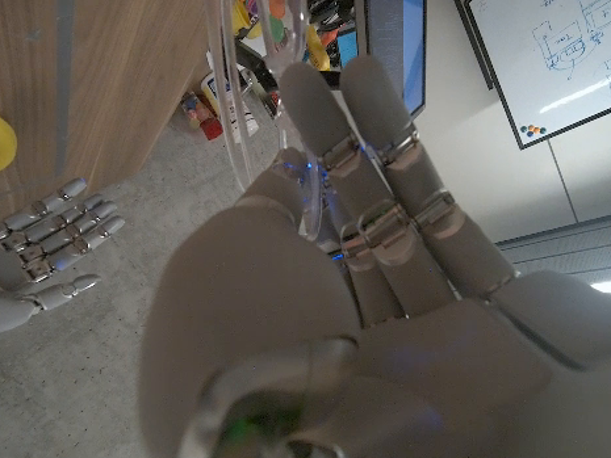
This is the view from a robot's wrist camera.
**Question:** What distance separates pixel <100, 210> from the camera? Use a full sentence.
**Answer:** The range from the camera to pixel <100, 210> is 0.40m.

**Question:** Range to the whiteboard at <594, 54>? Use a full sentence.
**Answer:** From the lens, the whiteboard at <594, 54> is about 1.33m away.

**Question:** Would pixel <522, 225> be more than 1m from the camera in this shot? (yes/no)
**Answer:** Yes

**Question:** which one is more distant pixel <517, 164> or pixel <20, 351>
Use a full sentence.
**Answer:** Measured from the camera, the farther of pixel <517, 164> and pixel <20, 351> is pixel <517, 164>.

